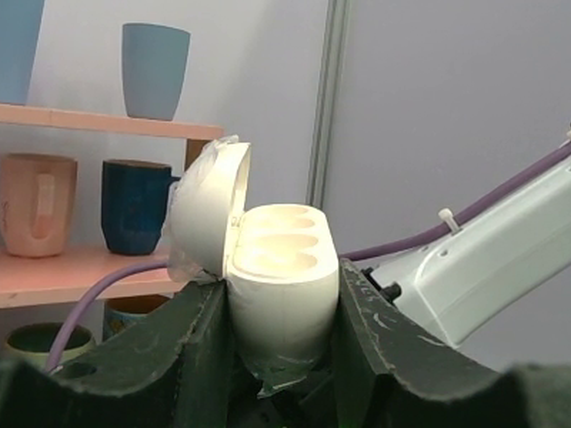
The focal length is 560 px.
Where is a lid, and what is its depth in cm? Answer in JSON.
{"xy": [209, 204], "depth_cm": 11.4}
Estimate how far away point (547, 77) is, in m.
0.803
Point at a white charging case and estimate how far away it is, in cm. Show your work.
Location: (273, 251)
Opposite edges: (204, 153), (323, 353)
Span in pixels = sqrt((323 - 204)^2 + (353 - 153)^2) = 233 px
Actual span: about 5.1 cm
Distance = focal length * actual span / span in pixels = 560 * 5.1 / 233 = 12.3 cm
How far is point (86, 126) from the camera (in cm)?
52.6
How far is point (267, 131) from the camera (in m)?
1.015
